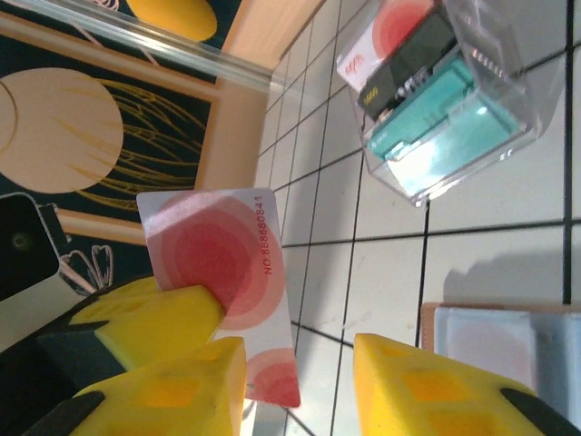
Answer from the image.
Q: How far is the point at (84, 273) from where the picture was taken, in cm? Number only.
A: 69.6
Q: For this image, determine the depth of the point at (551, 231). (in cm) Number only.
A: 19.0
Q: Which sits in front relative to the camera, the point at (122, 97) or the point at (541, 113)?
A: point at (541, 113)
Q: depth of the point at (559, 289)
(in cm) Number only.
A: 18.1
Q: i need the depth for the point at (540, 313)
(in cm) Number only.
A: 18.3
Q: What's the range from the camera to the point at (113, 273), in cm? Number only.
A: 71.6
